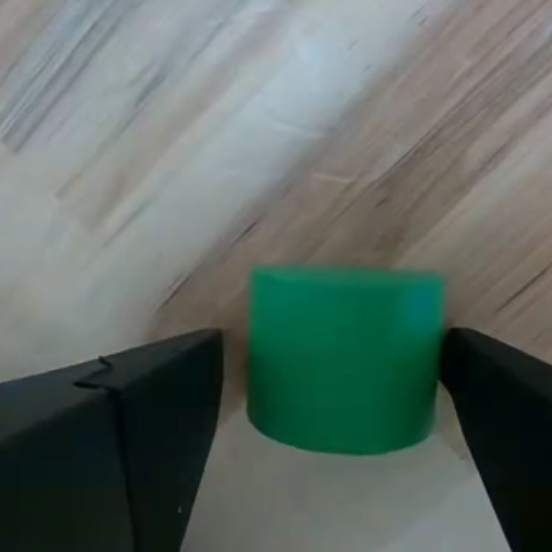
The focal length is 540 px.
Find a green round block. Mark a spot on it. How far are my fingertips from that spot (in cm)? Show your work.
Where the fingertips would meet: pixel (338, 354), depth: about 11.0 cm
Green round block: pixel (346, 322), depth: about 9.5 cm
Ahead = object depth - fingertip depth = 9.5 - 11.0 = -1.5 cm
Right of the fingertips: about 0.0 cm
Down from the fingertips: about -0.8 cm
Total distance = sqrt(ahead^2 + right^2 + down^2) = sqrt((-1.5)^2 + 0.0^2 + (-0.8)^2) = 1.7 cm
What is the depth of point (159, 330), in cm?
11.5
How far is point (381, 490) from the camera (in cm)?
11.5
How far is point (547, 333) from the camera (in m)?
0.109
